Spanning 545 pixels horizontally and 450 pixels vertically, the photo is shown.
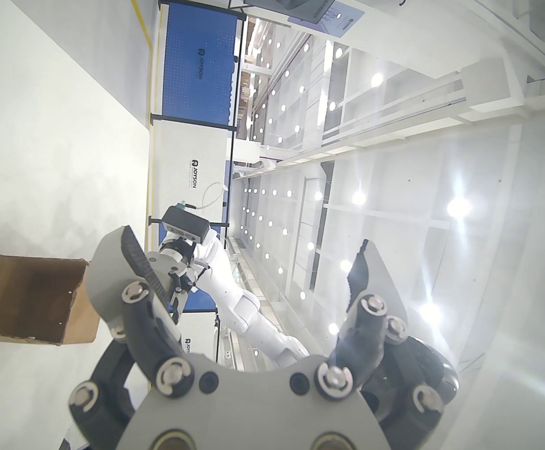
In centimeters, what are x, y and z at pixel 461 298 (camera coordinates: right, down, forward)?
(327.1, 125.8, 368.7)

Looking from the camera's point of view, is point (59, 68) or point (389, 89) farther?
point (389, 89)

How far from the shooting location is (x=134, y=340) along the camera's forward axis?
0.06 meters

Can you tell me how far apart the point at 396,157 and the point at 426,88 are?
127.6cm

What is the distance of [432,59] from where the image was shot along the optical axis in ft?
11.18

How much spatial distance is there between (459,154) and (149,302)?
5239mm

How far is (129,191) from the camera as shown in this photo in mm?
572

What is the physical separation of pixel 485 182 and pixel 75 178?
5.08m

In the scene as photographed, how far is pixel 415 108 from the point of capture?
408.0cm

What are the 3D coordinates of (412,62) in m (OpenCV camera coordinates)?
(2.282, -2.638, 3.492)

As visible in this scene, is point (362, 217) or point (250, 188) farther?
point (250, 188)

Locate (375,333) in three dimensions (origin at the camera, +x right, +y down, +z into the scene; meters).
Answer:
(0.034, 0.035, 0.070)

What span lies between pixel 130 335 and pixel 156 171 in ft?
10.94

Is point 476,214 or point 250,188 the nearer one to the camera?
point 476,214

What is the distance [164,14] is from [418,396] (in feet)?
13.44

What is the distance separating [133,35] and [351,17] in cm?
272.1

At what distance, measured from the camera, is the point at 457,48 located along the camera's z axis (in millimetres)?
3140

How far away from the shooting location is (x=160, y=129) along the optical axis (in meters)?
2.83

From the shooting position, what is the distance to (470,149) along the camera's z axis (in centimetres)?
375.0

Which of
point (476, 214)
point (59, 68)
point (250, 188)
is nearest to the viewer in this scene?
point (59, 68)

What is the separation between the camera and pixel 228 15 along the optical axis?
2822 millimetres

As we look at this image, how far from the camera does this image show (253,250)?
299.54 inches

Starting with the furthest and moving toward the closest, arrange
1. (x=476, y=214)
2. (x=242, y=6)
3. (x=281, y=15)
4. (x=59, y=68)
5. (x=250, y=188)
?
(x=250, y=188), (x=476, y=214), (x=281, y=15), (x=242, y=6), (x=59, y=68)
